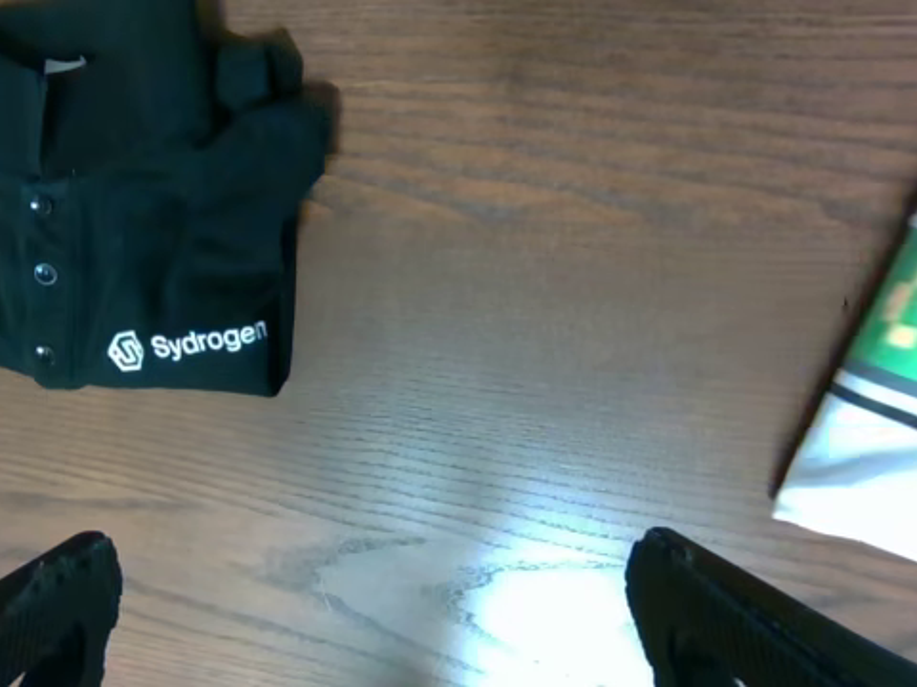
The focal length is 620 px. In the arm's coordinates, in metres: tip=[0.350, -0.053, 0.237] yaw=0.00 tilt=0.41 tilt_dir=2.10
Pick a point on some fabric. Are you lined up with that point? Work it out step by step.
Fabric: pixel (881, 479)
Where the gripper would land: (471, 361)
Offset right in the picture ≈ 0.191 m
Offset up in the picture ≈ -0.045 m
Picture right, in the arm's axes = (cos(yaw), sin(yaw)) = (cos(0.00), sin(0.00)) = (1.000, 0.000)
Picture up, in the arm's axes = (-sin(yaw), cos(yaw)) = (0.000, 1.000)
Move = offset right × picture right + offset up × picture up = 0.191 × (1.000, 0.000) + (-0.045) × (0.000, 1.000) = (0.191, -0.045) m
Target = tip + move = (0.350, -0.053) + (0.191, -0.045) = (0.541, -0.098) m
Length of the move = √(0.191² + (-0.045)²) = 0.196 m
Lined up (within 0.02 m)? 0.196 ≥ 0.02, so no
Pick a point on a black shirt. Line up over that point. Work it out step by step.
Black shirt: pixel (134, 140)
Where the gripper would land: (471, 361)
Offset right in the picture ≈ -0.172 m
Offset up in the picture ≈ 0.113 m
Picture right, in the arm's axes = (cos(yaw), sin(yaw)) = (cos(0.00), sin(0.00)) = (1.000, 0.000)
Picture up, in the arm's axes = (-sin(yaw), cos(yaw)) = (0.000, 1.000)
Move = offset right × picture right + offset up × picture up = -0.172 × (1.000, 0.000) + 0.113 × (0.000, 1.000) = (-0.172, 0.113) m
Target = tip + move = (0.350, -0.053) + (-0.172, 0.113) = (0.178, 0.060) m
Length of the move = √((-0.172)² + 0.113²) = 0.206 m
Lined up already (within 0.02 m)? 0.206 ≥ 0.02, so no
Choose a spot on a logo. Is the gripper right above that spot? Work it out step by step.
Logo: pixel (127, 352)
Where the gripper would land: (471, 361)
Offset right in the picture ≈ -0.180 m
Offset up in the picture ≈ 0.003 m
Picture right, in the arm's axes = (cos(yaw), sin(yaw)) = (cos(0.00), sin(0.00)) = (1.000, 0.000)
Picture up, in the arm's axes = (-sin(yaw), cos(yaw)) = (0.000, 1.000)
Move = offset right × picture right + offset up × picture up = -0.180 × (1.000, 0.000) + 0.003 × (0.000, 1.000) = (-0.180, 0.003) m
Target = tip + move = (0.350, -0.053) + (-0.180, 0.003) = (0.170, -0.050) m
Length of the move = √((-0.180)² + 0.003²) = 0.180 m
Lined up (within 0.02 m)? 0.180 ≥ 0.02, so no
